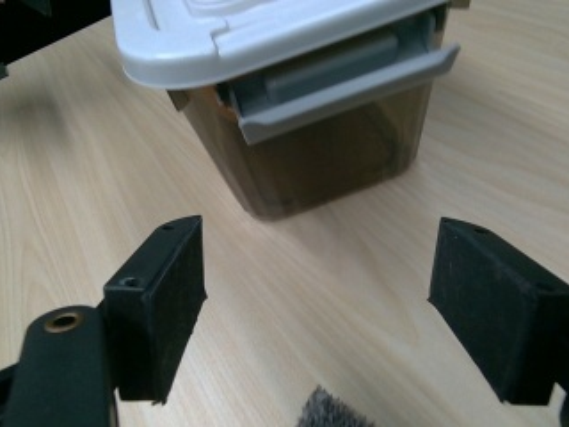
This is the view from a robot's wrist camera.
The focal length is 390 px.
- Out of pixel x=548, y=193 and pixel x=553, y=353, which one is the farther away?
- Pixel x=548, y=193 is the farther one.
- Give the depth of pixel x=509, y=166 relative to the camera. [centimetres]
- The depth is 24.5 centimeters.
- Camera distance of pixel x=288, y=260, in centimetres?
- Its depth is about 23.5 centimeters.
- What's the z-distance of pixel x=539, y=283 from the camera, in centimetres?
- Pixel x=539, y=283 sits about 6.9 centimeters away.
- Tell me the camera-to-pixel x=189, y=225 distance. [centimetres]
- I'd estimate 9.4 centimeters.
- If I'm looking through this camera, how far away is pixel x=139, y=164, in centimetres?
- Its depth is about 32.2 centimeters.
